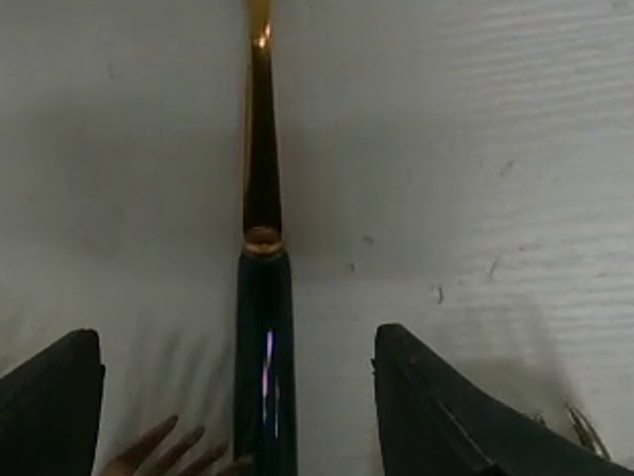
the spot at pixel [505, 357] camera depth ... 6.9 inches
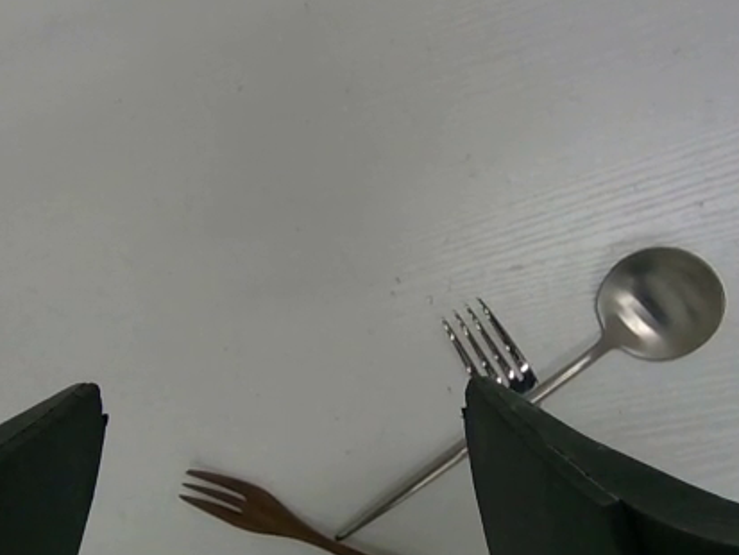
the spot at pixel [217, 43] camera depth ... 15.4 inches
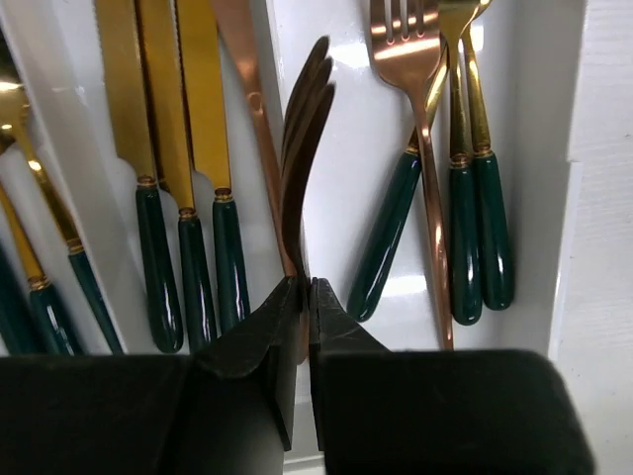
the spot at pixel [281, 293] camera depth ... 4.8 inches
